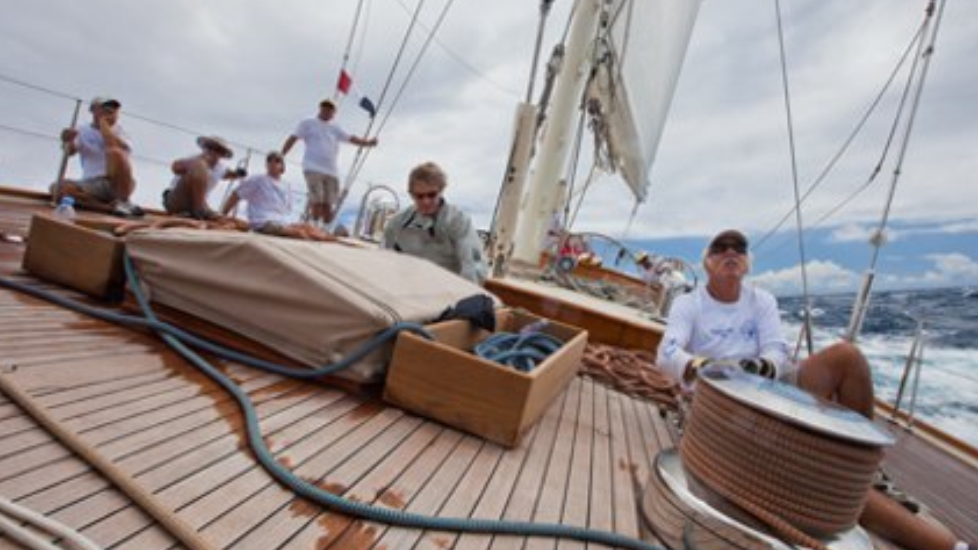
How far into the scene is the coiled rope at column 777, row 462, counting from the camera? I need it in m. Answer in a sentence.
The depth is 1.4 metres.

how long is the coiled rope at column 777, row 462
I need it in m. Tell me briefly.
About 0.5 metres, I think.

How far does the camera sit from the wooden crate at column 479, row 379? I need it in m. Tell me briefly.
1.8 metres.

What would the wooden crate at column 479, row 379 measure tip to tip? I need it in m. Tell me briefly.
Probably 0.6 metres.

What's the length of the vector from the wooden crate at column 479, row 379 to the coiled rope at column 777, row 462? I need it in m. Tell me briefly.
0.8 metres or so.

